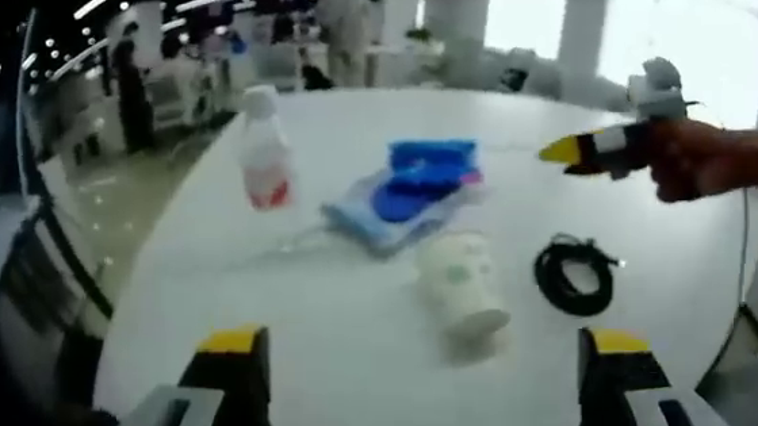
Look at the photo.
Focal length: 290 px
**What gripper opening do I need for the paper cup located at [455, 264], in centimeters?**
5.5 centimeters wide.

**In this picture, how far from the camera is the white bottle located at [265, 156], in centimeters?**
Looks like 22.9 centimeters.

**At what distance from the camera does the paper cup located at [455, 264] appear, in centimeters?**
Approximately 23.0 centimeters.

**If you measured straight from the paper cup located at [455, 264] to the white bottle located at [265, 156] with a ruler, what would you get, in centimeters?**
Just about 19.1 centimeters.

